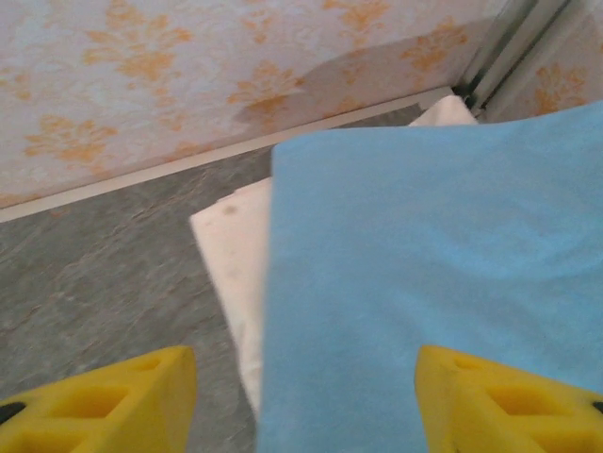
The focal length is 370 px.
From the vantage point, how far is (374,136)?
0.22m

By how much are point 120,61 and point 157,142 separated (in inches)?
3.09

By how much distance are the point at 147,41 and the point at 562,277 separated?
0.25 metres

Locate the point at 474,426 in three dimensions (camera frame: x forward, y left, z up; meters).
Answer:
(0.063, -0.029, -0.035)

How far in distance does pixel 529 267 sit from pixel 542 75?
0.20m

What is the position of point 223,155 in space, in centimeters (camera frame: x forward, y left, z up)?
(29.7, 6.6, 5.5)

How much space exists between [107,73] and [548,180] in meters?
0.26

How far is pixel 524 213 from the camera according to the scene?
19.1 cm

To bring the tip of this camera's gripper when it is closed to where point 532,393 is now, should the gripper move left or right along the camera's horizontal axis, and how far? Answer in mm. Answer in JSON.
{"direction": "right", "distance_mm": 43}

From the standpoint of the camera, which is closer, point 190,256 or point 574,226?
point 574,226

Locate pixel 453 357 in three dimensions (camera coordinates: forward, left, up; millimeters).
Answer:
(81, -33, -30)

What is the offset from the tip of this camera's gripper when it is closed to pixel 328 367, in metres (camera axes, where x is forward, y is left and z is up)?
(0.081, -0.011, -0.033)

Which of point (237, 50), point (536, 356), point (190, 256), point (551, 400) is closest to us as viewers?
point (551, 400)

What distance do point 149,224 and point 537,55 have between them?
0.33 m

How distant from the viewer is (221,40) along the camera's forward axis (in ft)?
0.72

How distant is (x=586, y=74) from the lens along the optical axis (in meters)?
0.27

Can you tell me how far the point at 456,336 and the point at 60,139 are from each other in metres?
0.27

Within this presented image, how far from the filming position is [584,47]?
0.854ft

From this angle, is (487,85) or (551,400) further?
(487,85)

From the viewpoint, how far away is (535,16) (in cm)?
26.9

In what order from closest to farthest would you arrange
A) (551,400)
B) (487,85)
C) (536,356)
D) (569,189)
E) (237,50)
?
(551,400) → (536,356) → (569,189) → (237,50) → (487,85)

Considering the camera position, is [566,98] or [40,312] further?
[566,98]

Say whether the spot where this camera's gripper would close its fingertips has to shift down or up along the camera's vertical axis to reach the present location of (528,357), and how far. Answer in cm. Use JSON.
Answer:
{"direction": "down", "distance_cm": 2.6}

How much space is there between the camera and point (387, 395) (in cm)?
16.7

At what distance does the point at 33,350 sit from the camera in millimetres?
240

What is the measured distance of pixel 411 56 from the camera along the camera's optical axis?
0.975 ft

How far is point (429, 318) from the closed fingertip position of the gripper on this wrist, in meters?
0.10
